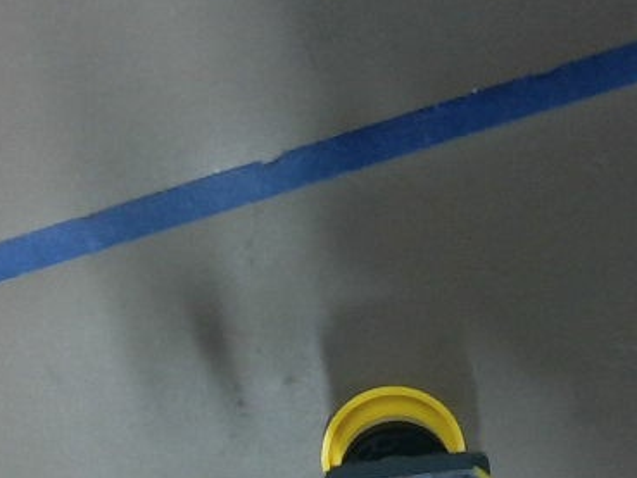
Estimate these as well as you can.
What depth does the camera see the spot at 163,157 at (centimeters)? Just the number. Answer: 21.5
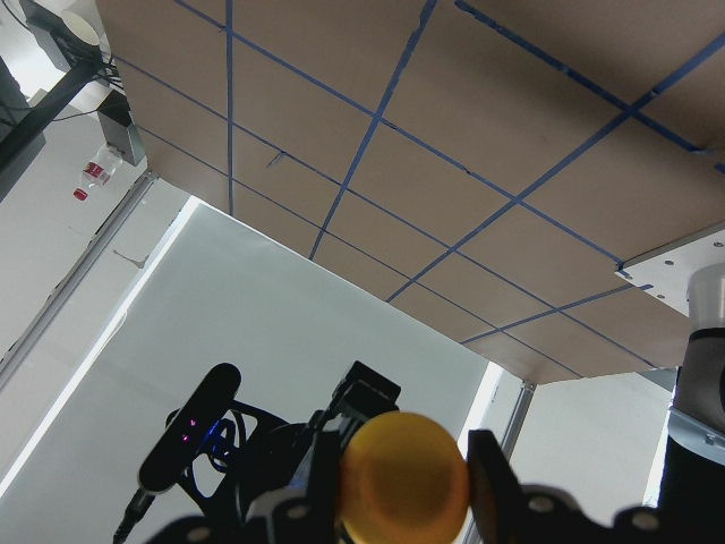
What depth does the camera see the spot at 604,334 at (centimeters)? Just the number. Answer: 104.1
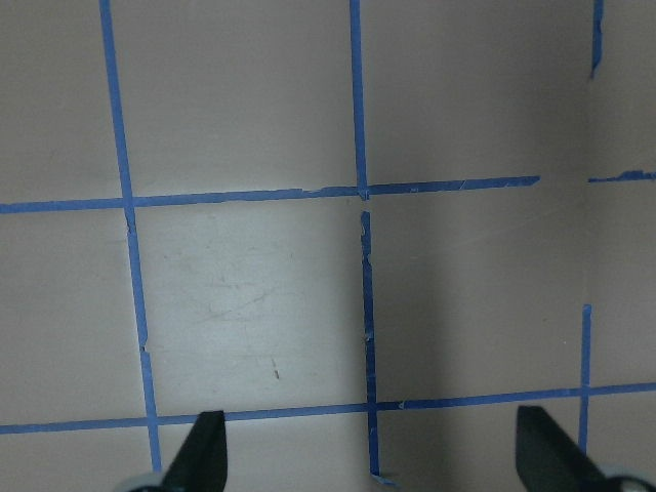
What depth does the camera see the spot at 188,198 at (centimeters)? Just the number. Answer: 48.5
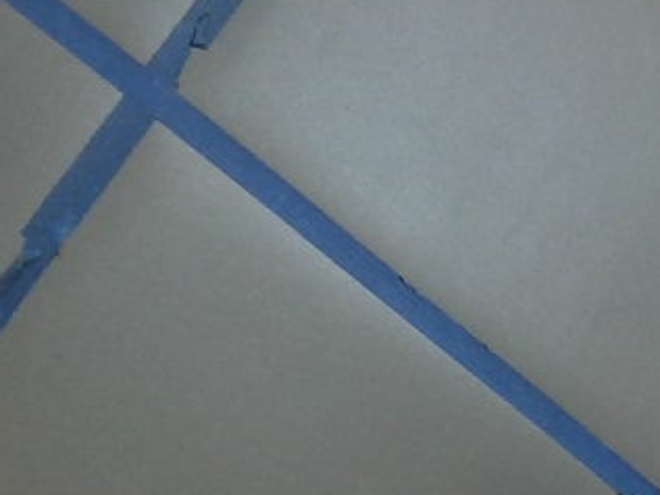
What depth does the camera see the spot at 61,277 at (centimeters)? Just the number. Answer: 22.9
